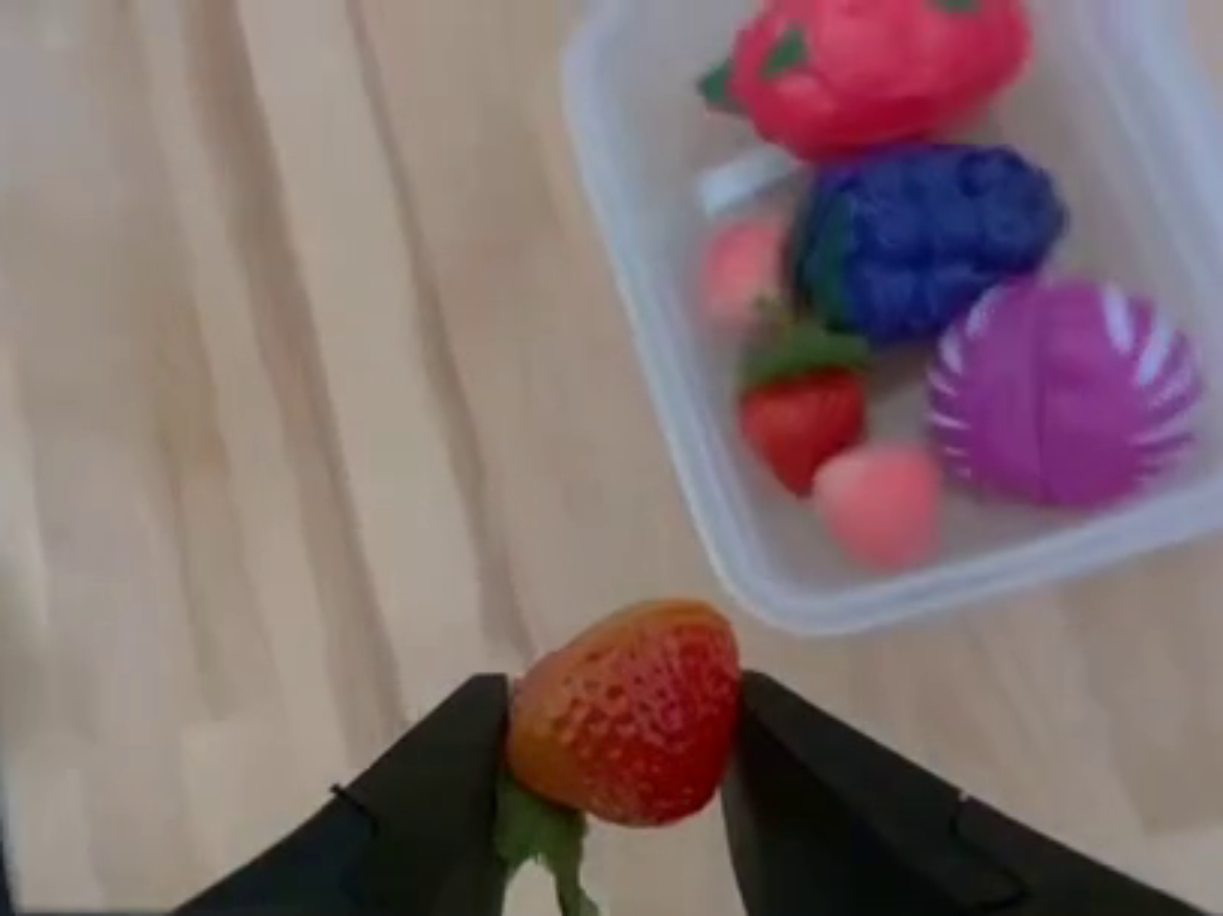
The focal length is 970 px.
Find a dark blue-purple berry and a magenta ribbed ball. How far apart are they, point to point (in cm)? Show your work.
Dark blue-purple berry: pixel (927, 235), depth ≈ 21.5 cm
Magenta ribbed ball: pixel (1056, 394), depth ≈ 20.4 cm
Difference in the image plane ≈ 4.4 cm
Depth difference = 21.5 − 20.4 = 1.1 cm
Distance = √(difference in the image plane² + depth difference²) = √(4.4² + 1.1²) = 4.5 cm
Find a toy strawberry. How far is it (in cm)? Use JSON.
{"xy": [626, 713], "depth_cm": 9.3}
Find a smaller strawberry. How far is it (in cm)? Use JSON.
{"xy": [800, 412], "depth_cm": 23.7}
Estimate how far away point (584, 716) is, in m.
0.093
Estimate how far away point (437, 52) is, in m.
0.325
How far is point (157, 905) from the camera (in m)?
0.341
